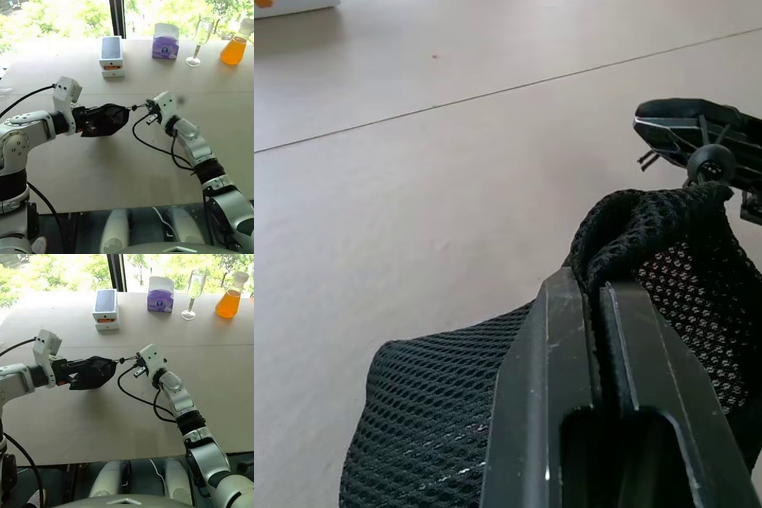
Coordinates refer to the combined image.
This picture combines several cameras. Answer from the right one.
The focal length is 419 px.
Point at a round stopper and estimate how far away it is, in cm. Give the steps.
Pixel: (710, 161)
Opposite edges: (687, 162), (735, 166)
Size in the image = √((735 - 687)² + (166 - 162)²) = 48 px
Real size ≈ 2.0 cm
Distance from the camera = focal length × real size / size in the image = 419 × 2.0 / 48 = 17.5 cm
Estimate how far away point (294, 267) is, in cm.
18.3
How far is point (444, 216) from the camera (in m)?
0.22
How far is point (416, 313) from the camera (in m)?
0.19
